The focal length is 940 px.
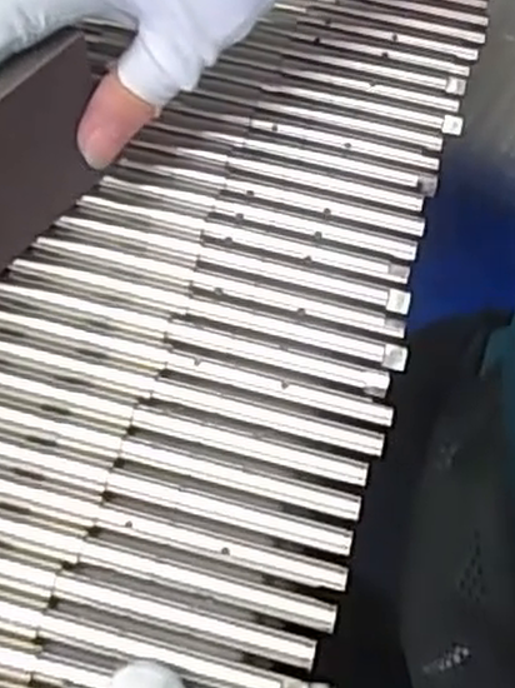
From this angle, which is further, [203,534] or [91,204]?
[91,204]

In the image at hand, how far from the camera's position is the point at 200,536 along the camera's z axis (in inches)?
11.29

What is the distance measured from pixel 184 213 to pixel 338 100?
0.077 m

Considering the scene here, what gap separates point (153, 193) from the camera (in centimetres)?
33.4

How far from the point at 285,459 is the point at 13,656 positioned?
0.088m

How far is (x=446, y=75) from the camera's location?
0.358 m

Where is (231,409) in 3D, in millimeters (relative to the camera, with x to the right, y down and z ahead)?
(-7, 19, 303)

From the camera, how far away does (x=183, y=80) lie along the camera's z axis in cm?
29.1

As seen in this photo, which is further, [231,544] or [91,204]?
[91,204]

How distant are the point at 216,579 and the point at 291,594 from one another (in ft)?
0.069

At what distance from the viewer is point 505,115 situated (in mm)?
738

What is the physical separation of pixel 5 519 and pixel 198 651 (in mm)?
65

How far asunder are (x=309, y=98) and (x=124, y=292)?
0.106m

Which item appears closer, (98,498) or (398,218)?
(98,498)

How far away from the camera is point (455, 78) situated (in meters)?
0.357

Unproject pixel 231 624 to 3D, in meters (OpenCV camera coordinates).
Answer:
(-0.006, 0.074, 0.277)

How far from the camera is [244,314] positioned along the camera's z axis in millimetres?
316

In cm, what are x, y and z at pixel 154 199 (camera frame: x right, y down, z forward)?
(-3.6, -5.1, 33.3)

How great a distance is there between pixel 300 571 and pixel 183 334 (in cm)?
8.0

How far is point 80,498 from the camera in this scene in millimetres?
290

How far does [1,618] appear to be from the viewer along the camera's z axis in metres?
0.277
